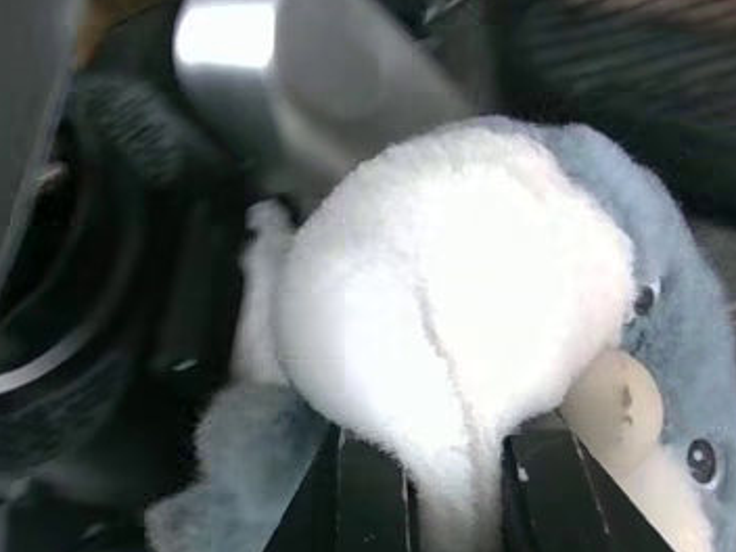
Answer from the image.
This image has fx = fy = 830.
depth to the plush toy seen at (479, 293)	0.082 metres.
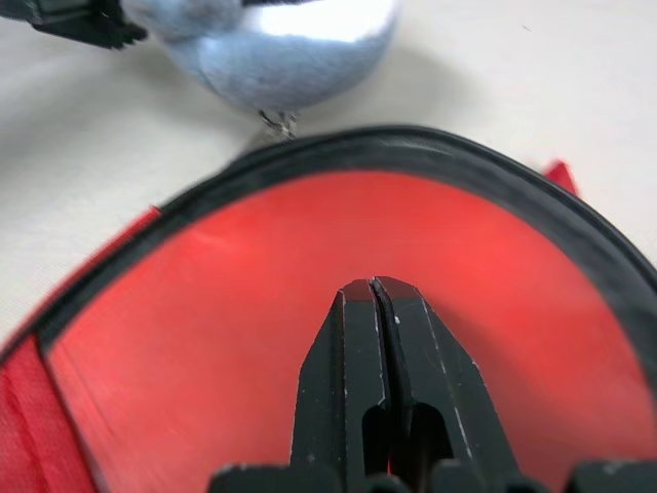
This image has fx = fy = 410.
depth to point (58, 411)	0.102 metres.
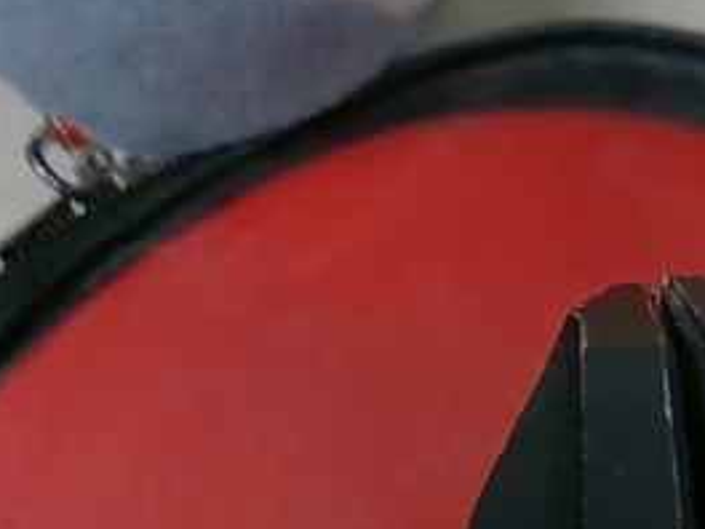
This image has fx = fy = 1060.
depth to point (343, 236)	0.139 metres.
